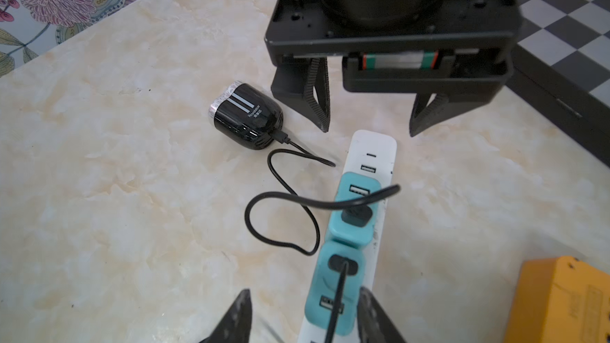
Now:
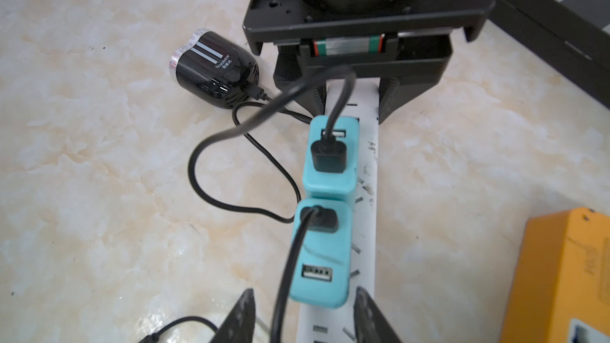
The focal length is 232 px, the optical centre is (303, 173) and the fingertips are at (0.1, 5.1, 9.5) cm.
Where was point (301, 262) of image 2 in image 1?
[321, 294]
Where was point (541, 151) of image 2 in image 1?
[536, 197]
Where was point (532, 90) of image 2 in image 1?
[529, 141]
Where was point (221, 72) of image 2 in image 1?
[251, 119]
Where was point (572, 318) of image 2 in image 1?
out of view
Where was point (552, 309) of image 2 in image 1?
out of view
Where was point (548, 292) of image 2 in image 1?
[536, 332]
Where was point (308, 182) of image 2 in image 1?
[334, 228]
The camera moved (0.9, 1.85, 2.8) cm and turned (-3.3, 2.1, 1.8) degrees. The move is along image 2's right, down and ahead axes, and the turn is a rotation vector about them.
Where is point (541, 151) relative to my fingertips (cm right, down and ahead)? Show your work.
Same point in image 1: (536, 197)
Lens distortion: small, but non-square pixels can throw off triangulation
Depth: about 18.5 cm
Right of the camera: about 19.0 cm
Down from the camera: about -1.6 cm
From the fingertips = (right, down, depth) - fingertips = (19.0, -1.6, 18.5) - (0.1, 5.1, 9.5) = (18.9, -6.7, 9.0) cm
Would the fingertips close on that exact spot? no
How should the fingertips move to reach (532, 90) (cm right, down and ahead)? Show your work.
Same point in image 1: (529, 141)
Lens distortion: small, but non-square pixels can throw off triangulation
Depth: about 20.7 cm
Right of the camera: about 20.5 cm
Down from the camera: about -6.9 cm
From the fingertips = (right, down, depth) - fingertips = (20.5, -6.9, 20.7) - (0.1, 5.1, 9.5) = (20.4, -12.0, 11.2) cm
Would the fingertips close on that exact spot? no
